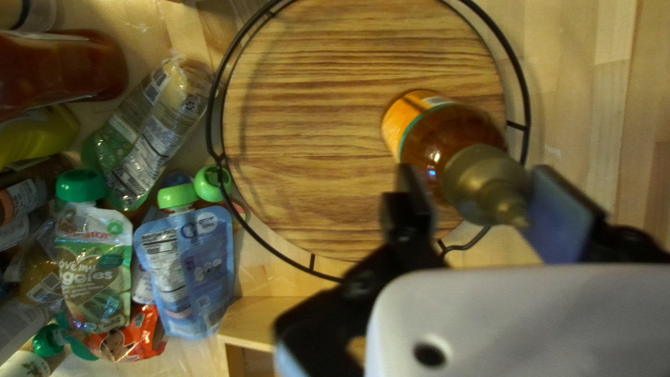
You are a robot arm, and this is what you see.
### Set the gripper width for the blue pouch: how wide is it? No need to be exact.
It measures about 0.07 m.

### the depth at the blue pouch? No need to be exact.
0.32 m from the camera.

